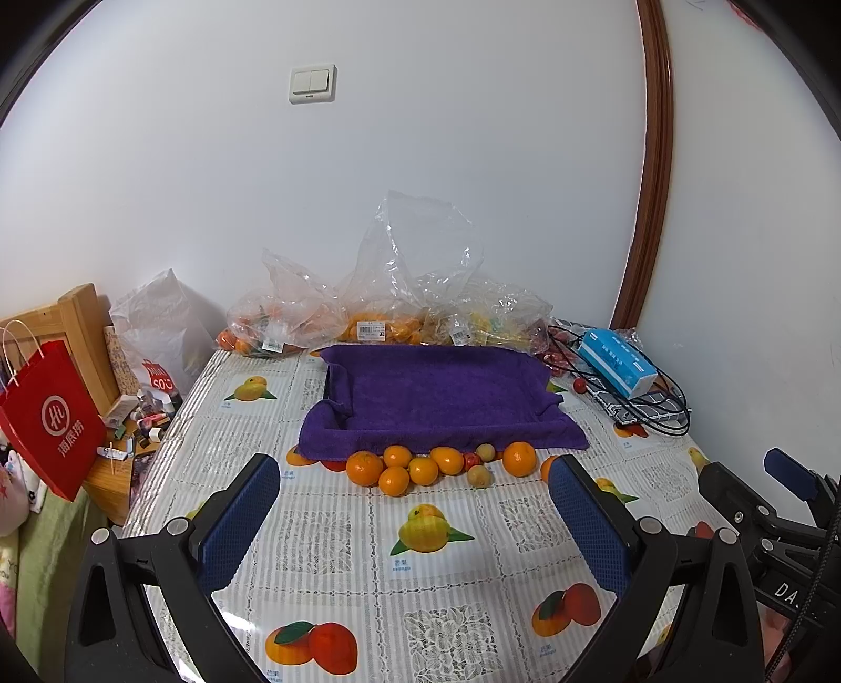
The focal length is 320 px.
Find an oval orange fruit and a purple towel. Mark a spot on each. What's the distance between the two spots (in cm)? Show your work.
Oval orange fruit: pixel (363, 468), depth ~ 33.8 cm
Purple towel: pixel (421, 399), depth ~ 48.4 cm
Offset across the image ~ 9.0 cm
Depth offset = 48.4 - 33.8 = 14.6 cm
Distance = sqrt(offset across the image**2 + depth offset**2) = sqrt(9.0**2 + 14.6**2) = 17.2 cm
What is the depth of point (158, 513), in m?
0.26
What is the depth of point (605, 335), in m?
0.56
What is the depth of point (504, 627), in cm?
21.6
